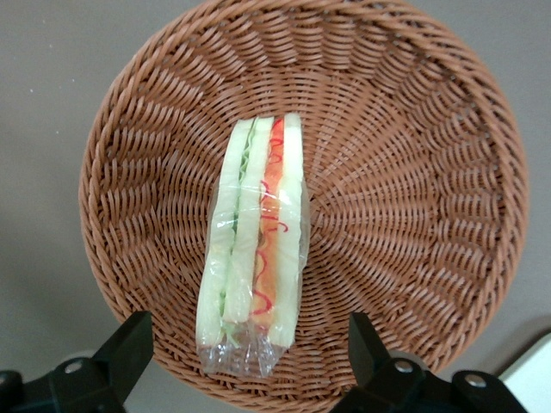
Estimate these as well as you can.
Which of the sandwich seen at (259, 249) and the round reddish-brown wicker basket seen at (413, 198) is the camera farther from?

the round reddish-brown wicker basket

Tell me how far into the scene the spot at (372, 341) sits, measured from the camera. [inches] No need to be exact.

5 in

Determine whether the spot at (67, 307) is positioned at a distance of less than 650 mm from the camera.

yep

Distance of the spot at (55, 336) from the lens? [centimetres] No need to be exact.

31 cm

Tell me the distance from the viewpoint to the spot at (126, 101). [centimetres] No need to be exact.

21 cm

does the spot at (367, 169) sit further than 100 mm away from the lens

yep

